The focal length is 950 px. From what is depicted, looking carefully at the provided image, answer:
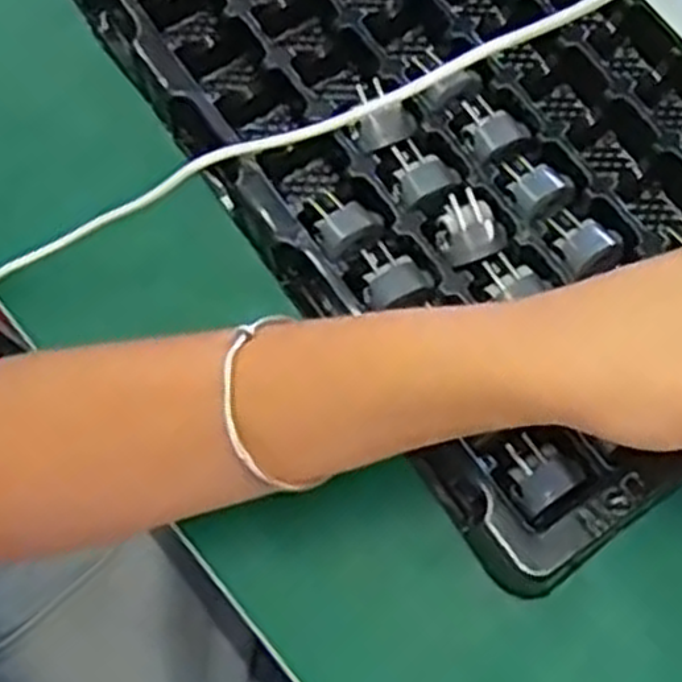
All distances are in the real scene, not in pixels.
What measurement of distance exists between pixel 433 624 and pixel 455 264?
0.141 m

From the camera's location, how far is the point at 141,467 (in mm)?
334

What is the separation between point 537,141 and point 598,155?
39mm

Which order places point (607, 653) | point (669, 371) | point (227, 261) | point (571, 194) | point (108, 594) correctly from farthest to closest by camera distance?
point (108, 594) > point (227, 261) > point (571, 194) > point (607, 653) > point (669, 371)

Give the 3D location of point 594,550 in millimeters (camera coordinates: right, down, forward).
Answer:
(99, 82, 361)

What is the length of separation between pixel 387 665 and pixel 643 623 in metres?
0.097

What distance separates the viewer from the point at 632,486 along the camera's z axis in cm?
33.6

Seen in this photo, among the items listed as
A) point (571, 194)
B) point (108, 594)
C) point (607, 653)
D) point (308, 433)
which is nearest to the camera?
point (308, 433)

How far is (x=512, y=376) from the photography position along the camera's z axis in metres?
0.285

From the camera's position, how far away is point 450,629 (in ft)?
1.170

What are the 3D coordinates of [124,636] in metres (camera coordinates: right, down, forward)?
(-0.110, 0.153, 0.519)

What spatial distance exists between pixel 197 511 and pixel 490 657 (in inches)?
4.77

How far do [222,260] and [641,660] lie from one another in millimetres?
241

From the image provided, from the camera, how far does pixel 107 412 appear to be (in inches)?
12.77

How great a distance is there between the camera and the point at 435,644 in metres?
0.356

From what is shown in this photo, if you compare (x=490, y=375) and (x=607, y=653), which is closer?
(x=490, y=375)

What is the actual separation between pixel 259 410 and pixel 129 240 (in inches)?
5.40

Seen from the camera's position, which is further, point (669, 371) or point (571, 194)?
point (571, 194)

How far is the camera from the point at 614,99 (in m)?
0.396

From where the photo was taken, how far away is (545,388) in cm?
28.2

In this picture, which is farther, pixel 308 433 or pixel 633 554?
pixel 633 554

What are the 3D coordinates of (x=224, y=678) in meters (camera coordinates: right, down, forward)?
(-0.062, 0.186, 0.545)

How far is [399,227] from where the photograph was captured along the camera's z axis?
38.1cm
